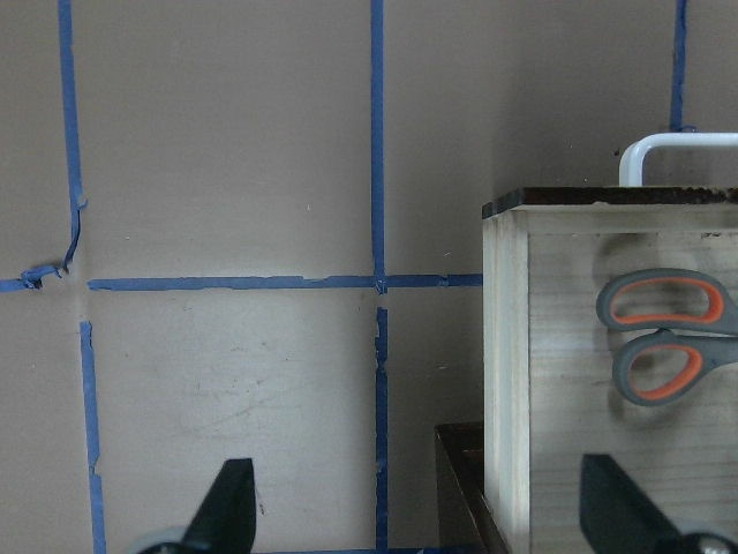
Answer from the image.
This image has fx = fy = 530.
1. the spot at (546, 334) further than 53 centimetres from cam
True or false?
false
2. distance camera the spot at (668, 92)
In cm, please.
Approximately 43.7 centimetres.
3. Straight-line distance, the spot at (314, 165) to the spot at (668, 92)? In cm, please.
About 29.6 centimetres apart.
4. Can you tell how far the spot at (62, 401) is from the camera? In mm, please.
445 millimetres or so.
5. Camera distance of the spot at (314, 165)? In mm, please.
I'd say 433 millimetres.
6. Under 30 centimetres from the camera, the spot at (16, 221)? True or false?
false
